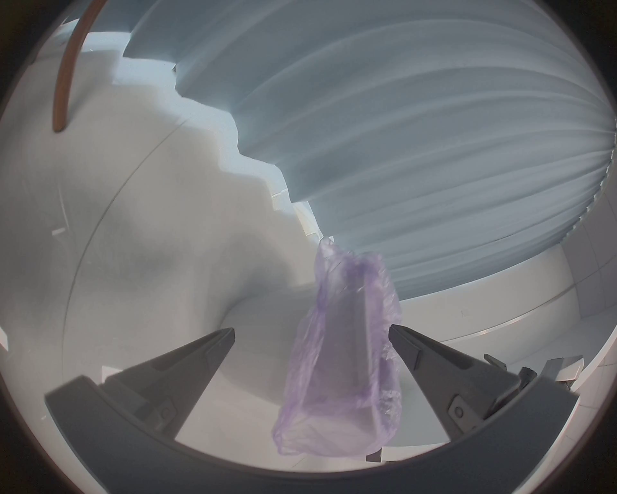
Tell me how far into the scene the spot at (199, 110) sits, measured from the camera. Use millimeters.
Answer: Approx. 271 mm.
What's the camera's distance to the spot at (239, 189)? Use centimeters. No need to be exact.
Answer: Approx. 37 cm.
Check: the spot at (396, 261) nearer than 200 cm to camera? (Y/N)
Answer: Y.
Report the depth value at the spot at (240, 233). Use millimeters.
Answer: Approx. 345 mm.
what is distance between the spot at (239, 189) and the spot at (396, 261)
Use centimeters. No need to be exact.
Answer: Approx. 87 cm.
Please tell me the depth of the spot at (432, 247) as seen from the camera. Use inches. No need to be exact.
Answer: Approx. 30 in.
